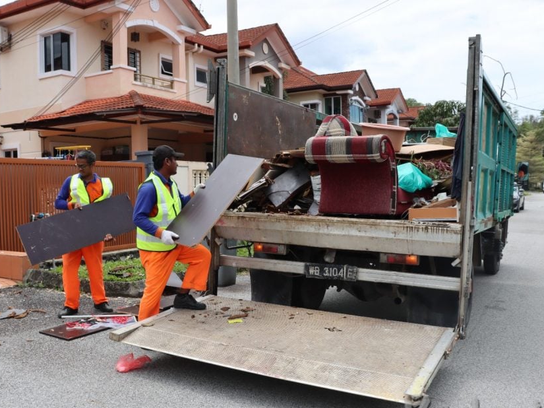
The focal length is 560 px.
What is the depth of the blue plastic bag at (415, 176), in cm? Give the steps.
Opposite edges: (397, 180), (432, 180)
True size: about 31.0 cm
Size in pixels = 432 - 397 = 35 px
Depth = focal length * true size / size in pixels = 560 * 31.0 / 35 = 496.0 cm
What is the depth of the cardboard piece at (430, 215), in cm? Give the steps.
Opposite edges: (408, 214), (458, 214)
True size: about 39.6 cm
Size in pixels = 458 - 408 = 50 px
Depth = focal length * true size / size in pixels = 560 * 39.6 / 50 = 443.5 cm
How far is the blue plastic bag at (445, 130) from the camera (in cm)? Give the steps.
Opposite edges: (435, 133), (456, 133)
True size: about 26.6 cm
Size in pixels = 456 - 435 = 21 px
Depth = focal length * true size / size in pixels = 560 * 26.6 / 21 = 709.3 cm
